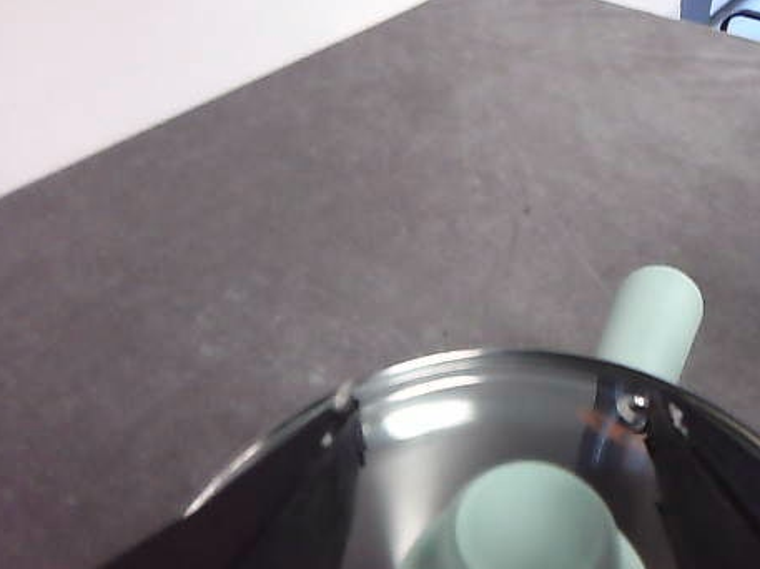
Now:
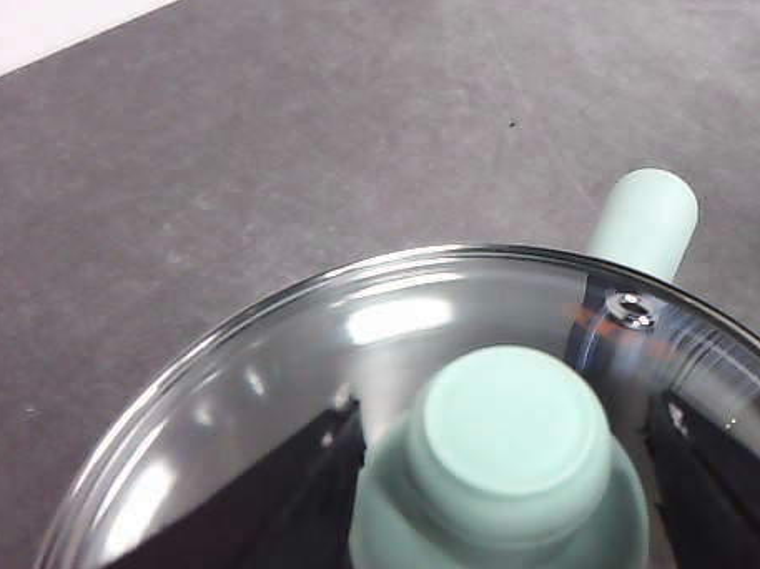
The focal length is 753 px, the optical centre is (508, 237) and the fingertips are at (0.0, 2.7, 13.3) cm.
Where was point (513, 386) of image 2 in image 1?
[532, 501]
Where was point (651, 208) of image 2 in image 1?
[658, 304]
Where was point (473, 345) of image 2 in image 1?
[495, 453]
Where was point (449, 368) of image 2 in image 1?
[475, 483]
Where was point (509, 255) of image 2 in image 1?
[525, 360]
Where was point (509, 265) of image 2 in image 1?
[525, 369]
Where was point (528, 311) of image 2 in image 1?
[546, 414]
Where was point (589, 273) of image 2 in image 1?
[600, 376]
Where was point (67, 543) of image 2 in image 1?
out of view
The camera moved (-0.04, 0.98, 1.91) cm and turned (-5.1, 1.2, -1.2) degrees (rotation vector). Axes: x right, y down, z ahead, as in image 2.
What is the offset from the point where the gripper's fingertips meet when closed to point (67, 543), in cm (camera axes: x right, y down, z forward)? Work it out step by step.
In image 1: out of view, so can't triangulate
Estimated depth: about 13.5 cm
Right of the camera = (x - centre x) * depth / focal length = (67 - 508) * 13.5 / 753 = -7.9 cm
Down from the camera = (y - centre y) * depth / focal length = (543 - 237) * 13.5 / 753 = 5.5 cm
From the fingertips = (right, down, depth) - fingertips = (-7.9, 5.5, 13.5) - (0.0, 2.7, 13.3) = (-7.9, 2.8, 0.2) cm
Between the fingers? no
